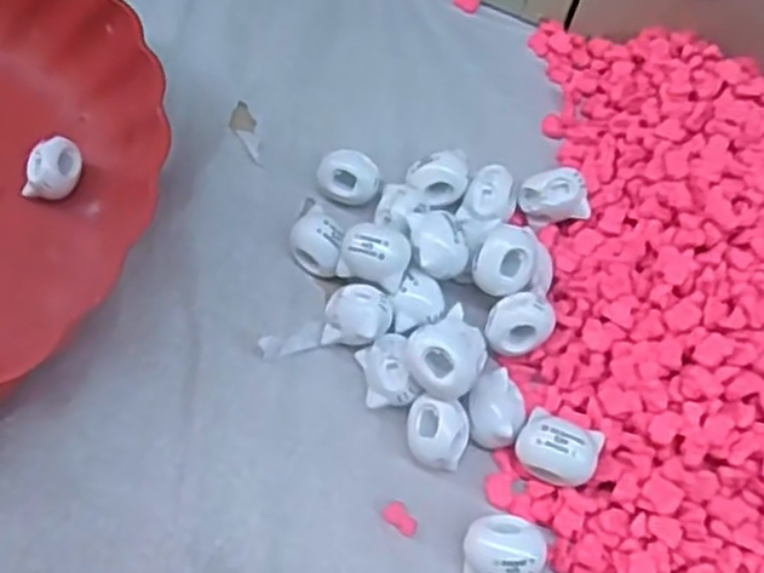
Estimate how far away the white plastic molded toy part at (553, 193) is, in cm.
34.1
